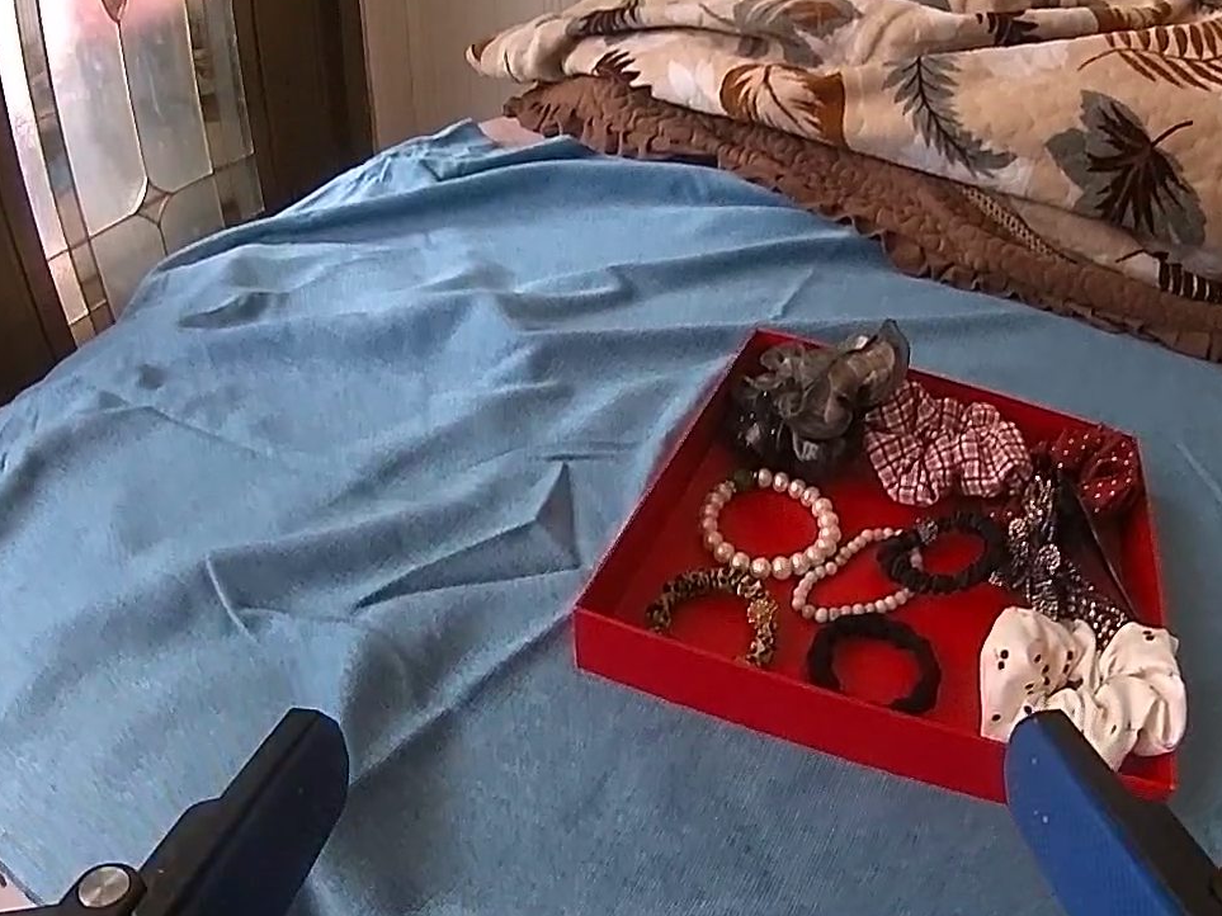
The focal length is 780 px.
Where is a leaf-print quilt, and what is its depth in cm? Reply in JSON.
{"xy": [1042, 69], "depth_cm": 51.9}
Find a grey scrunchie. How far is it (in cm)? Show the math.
Position in the image: (812, 392)
Opposite edges: (755, 457), (875, 330)
Size in pixels = √((875 − 755)² + (457 − 330)²) = 175 px
True size ≈ 8.6 cm
Depth = focal length × true size ÷ size in pixels = 780 × 8.6 ÷ 175 = 38.3 cm
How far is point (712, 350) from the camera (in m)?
0.481
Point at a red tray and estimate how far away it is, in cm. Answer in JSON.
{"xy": [685, 660], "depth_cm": 27.1}
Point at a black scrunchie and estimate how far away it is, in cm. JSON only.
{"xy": [873, 660], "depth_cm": 30.5}
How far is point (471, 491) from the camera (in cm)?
36.9
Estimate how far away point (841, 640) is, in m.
0.313
